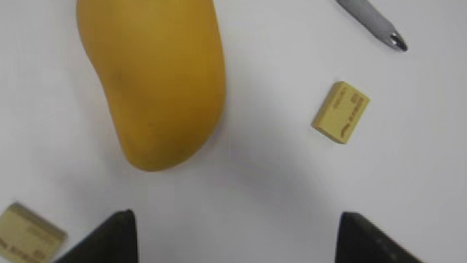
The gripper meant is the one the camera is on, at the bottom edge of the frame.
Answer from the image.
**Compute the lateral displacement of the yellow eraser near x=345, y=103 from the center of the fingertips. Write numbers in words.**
Right seven centimetres

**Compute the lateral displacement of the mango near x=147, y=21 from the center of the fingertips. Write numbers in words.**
Left four centimetres

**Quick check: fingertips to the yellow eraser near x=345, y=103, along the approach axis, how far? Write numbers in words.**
Thirteen centimetres

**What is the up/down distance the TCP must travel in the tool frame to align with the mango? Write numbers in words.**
Up six centimetres

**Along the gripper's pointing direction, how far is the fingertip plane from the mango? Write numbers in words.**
Eight centimetres

